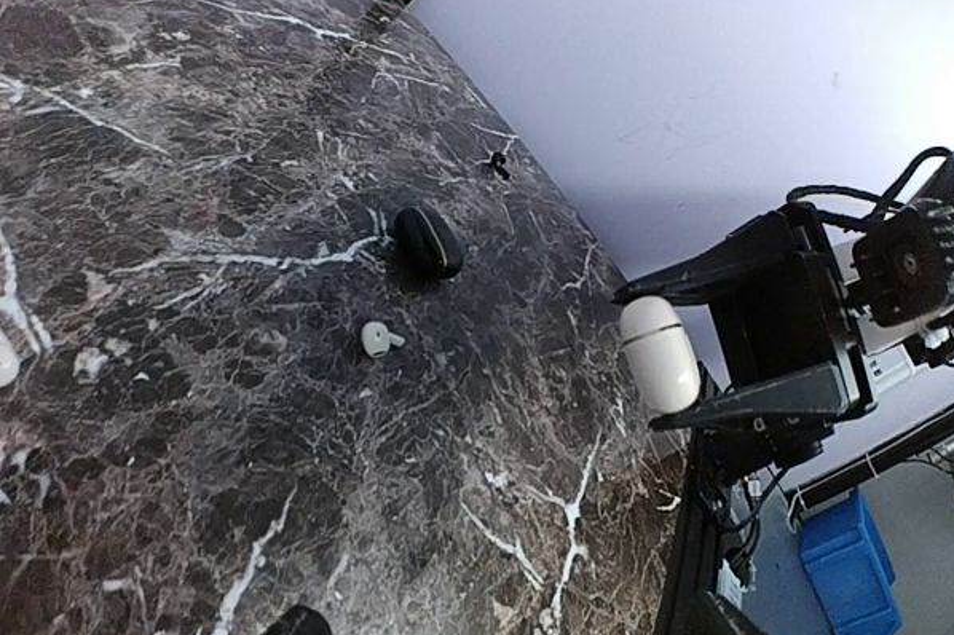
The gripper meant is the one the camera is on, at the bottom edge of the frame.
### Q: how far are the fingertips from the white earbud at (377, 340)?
208 millimeters

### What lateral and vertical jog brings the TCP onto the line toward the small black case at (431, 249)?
47 millimeters left; 1 millimeter up

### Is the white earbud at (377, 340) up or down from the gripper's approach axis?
down

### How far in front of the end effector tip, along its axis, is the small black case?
280 millimeters

